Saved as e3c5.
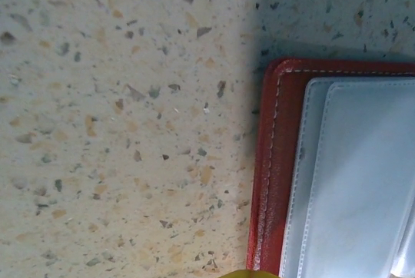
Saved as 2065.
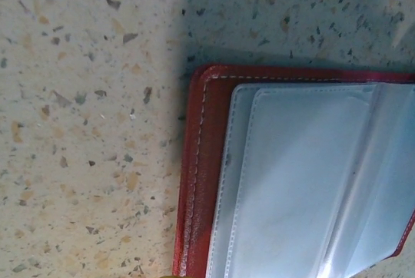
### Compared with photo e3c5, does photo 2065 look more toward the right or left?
Right.

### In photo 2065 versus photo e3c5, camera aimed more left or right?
Right.

